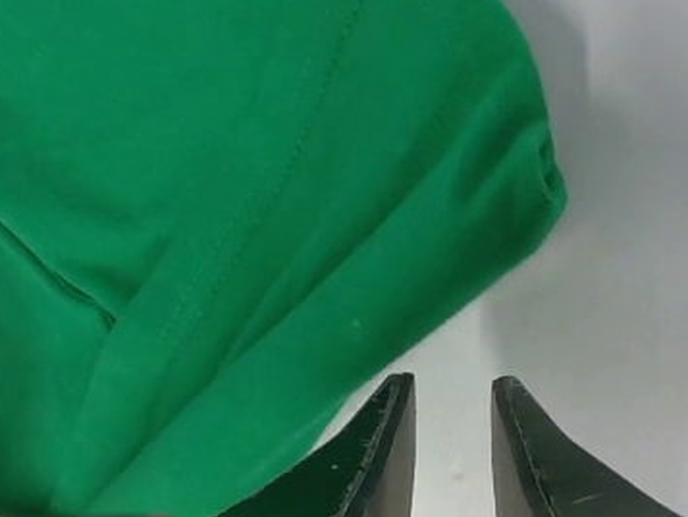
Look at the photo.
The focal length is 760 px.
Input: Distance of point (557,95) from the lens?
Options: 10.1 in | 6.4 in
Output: 6.4 in
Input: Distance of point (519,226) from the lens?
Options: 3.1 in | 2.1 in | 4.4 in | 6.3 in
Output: 6.3 in
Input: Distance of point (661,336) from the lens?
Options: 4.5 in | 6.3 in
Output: 6.3 in
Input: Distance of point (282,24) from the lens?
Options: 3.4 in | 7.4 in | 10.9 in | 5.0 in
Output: 7.4 in
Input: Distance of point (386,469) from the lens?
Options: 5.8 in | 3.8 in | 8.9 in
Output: 3.8 in
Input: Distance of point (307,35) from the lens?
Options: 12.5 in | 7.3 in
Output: 7.3 in
